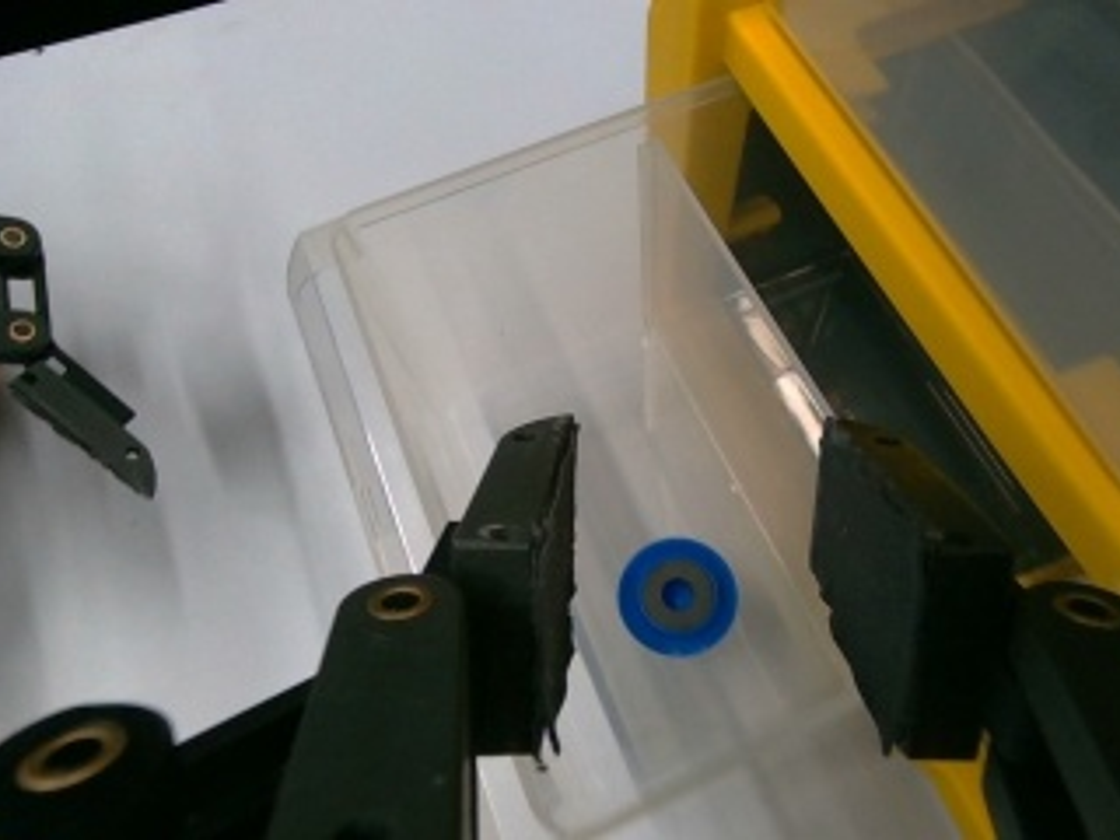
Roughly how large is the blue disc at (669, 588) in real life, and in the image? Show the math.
Real size ≈ 2.8 cm
Edges: (637, 556), (718, 638)
Size in the image = √((718 − 637)² + (638 − 556)²) = 115 px
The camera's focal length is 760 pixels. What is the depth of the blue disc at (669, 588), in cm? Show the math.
Depth = focal length × real size / size in the image = 760 × 2.8 / 115 = 18.5 cm
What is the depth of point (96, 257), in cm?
27.1
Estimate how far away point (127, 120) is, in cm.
29.9
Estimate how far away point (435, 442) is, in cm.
24.0
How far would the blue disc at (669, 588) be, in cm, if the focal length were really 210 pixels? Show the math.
Depth = focal length × real size / size in the image = 210 × 2.8 / 115 = 5.1 cm
